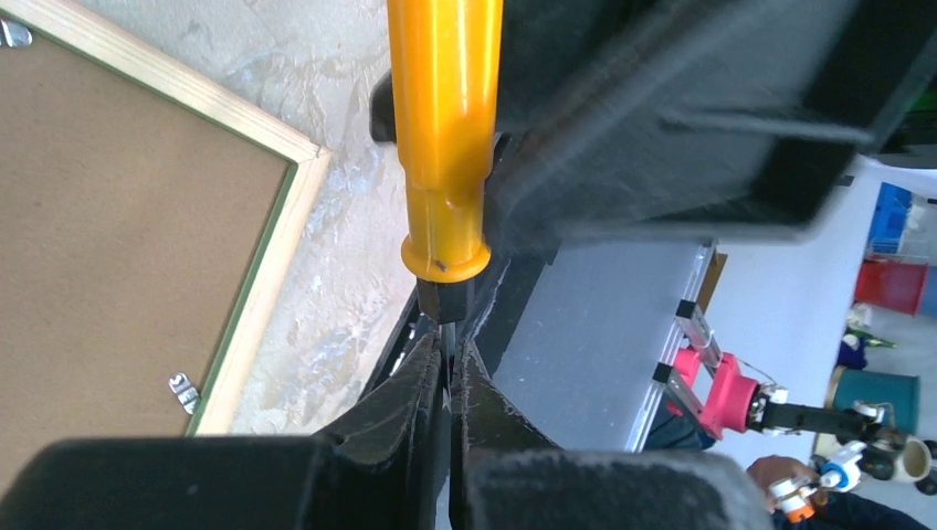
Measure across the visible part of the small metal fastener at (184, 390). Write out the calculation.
Real size ≈ 1.9 cm
Edge pixels: (173, 374), (195, 406)
Size in pixels = √((195 − 173)² + (406 − 374)²) = 39 px
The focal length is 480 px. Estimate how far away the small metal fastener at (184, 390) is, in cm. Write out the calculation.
Depth = focal length × real size ÷ size in pixels = 480 × 1.9 ÷ 39 = 23.4 cm
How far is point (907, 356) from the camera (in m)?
2.081
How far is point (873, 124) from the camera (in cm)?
8.9
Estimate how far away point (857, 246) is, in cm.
210.2
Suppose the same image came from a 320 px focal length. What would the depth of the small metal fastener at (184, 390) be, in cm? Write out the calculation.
Depth = focal length × real size ÷ size in pixels = 320 × 1.9 ÷ 39 = 15.6 cm
